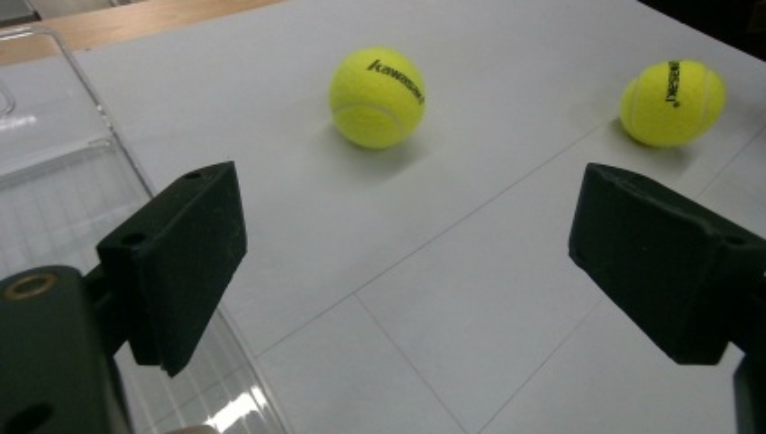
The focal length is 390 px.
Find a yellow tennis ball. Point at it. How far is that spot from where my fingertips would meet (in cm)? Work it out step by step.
Where the fingertips would meet: at (400, 200), depth ~ 10.8 cm
Yellow tennis ball: at (674, 98), depth ~ 28.5 cm
Forward = object depth - fingertip depth = 28.5 - 10.8 = 17.7 cm
Right of the fingertips ~ 21.0 cm
Down from the fingertips ~ -8.2 cm
Straight-line distance = sqrt(forward**2 + right**2 + down**2) = sqrt(17.7**2 + 21.0**2 + (-8.2)**2) = 28.7 cm
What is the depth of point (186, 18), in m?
0.40
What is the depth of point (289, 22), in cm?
36.8
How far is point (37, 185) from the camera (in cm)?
22.4
